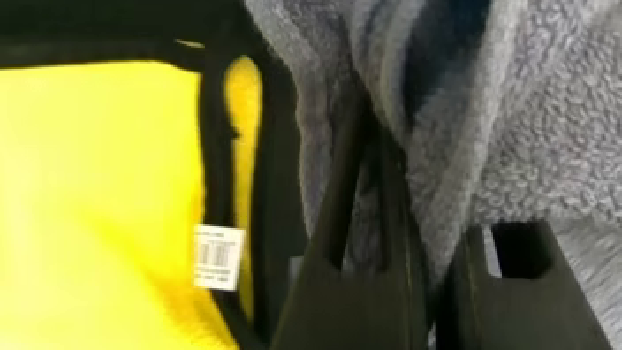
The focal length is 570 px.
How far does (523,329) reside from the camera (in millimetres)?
79

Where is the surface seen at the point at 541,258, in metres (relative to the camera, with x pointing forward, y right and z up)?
(0.090, 0.037, -0.013)

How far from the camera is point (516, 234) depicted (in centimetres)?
9.6

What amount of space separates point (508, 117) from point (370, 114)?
27 mm

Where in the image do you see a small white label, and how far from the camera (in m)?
[216, 258], 0.224 m

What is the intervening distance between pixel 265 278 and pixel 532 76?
0.599 feet

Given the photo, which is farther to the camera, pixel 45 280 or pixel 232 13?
pixel 232 13

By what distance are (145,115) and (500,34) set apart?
0.16 meters

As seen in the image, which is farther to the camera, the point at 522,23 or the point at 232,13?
the point at 232,13

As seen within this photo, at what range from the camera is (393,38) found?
0.333 ft

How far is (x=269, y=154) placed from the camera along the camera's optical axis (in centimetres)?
24.5

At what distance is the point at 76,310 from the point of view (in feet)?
0.71

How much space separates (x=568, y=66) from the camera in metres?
0.10

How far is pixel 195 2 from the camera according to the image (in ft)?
0.85

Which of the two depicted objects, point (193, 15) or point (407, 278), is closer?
point (407, 278)

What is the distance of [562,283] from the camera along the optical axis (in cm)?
8.4

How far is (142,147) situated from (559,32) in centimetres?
16.5

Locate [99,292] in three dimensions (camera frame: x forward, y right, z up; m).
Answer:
(0.220, -0.078, -0.043)
